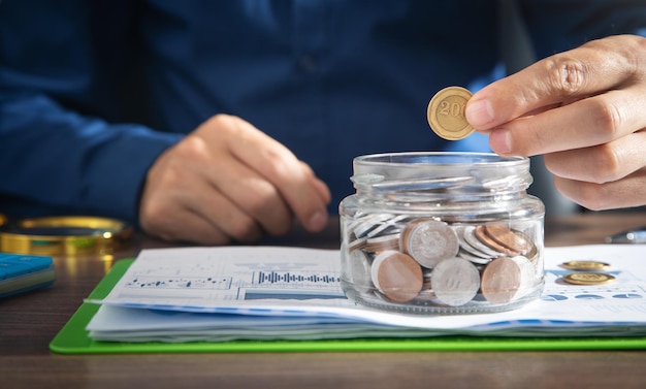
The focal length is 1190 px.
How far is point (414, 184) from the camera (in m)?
0.531
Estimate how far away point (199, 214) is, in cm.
76.1
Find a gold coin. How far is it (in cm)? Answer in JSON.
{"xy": [588, 279], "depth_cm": 56.9}
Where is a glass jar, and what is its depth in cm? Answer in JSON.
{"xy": [441, 233], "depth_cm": 51.4}
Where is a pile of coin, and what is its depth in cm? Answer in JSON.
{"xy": [439, 261], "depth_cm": 51.2}
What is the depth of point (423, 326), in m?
0.490
